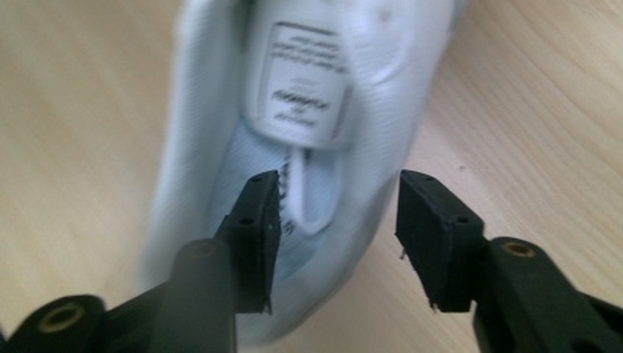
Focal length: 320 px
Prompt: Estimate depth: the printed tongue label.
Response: Approx. 13.6 cm.

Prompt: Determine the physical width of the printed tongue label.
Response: Approx. 3.8 cm.

